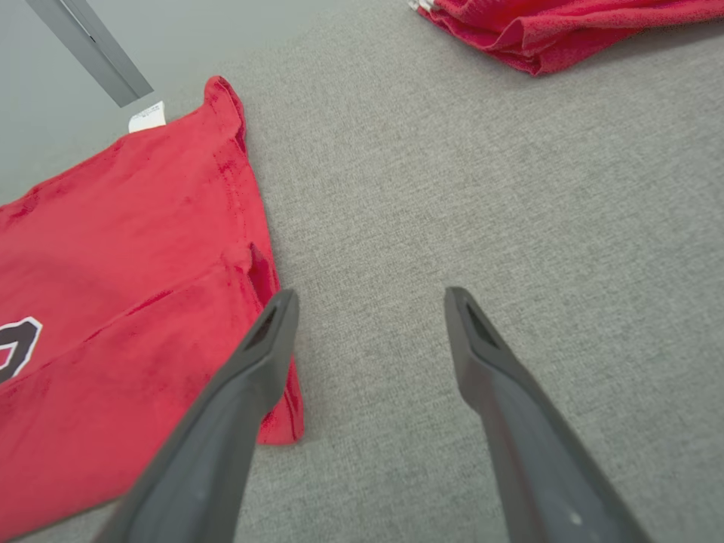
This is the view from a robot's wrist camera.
From where this photo was taken, how far away is the surface at [49, 495]? Answer in millimetres. Roughly is fine.
=> Approximately 150 mm.
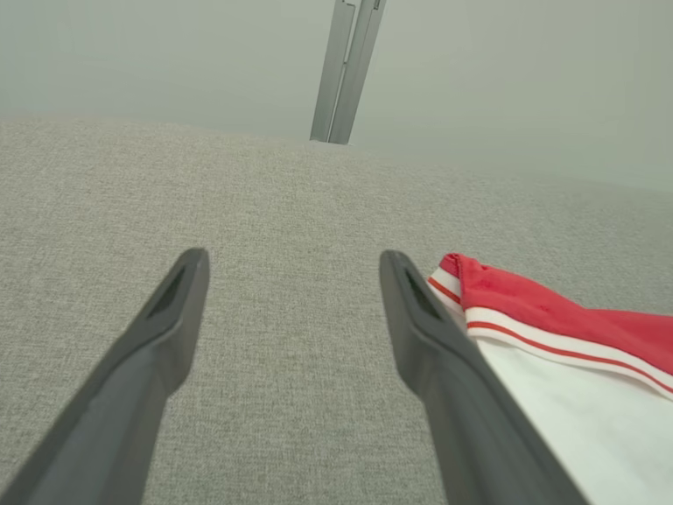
From where this photo was taken, how far away is the surface at [666, 399]? Answer in millimetres. Roughly is fine.
=> Approximately 224 mm.
